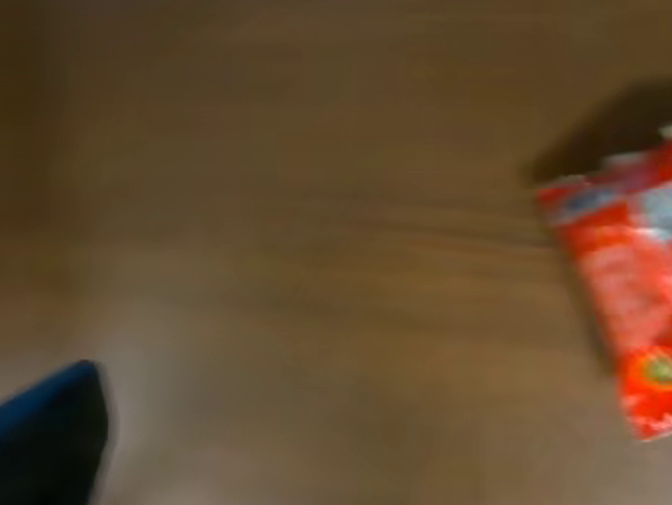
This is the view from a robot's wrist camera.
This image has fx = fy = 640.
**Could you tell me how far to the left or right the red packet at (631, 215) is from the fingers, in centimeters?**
13.5 to the right

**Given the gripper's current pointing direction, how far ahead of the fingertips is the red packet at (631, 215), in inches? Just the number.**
10.3

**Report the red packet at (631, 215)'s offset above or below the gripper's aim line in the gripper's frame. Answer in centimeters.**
11.5 down

